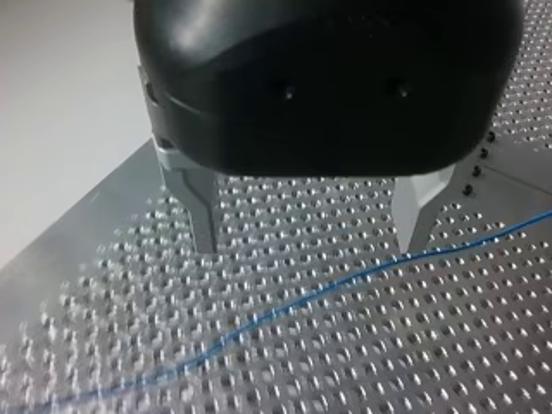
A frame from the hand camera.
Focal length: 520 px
Relative to the camera, pixel (250, 197) sits at a depth of 18 inches.
Looking at pixel (301, 197) and pixel (202, 392), the one further back is pixel (301, 197).
The vector from pixel (499, 209) to pixel (478, 388) has a length of 7 inches.
The distance from the camera to pixel (478, 388) comes out to 14 inches.
The distance from the camera to pixel (221, 388) is 14 inches.
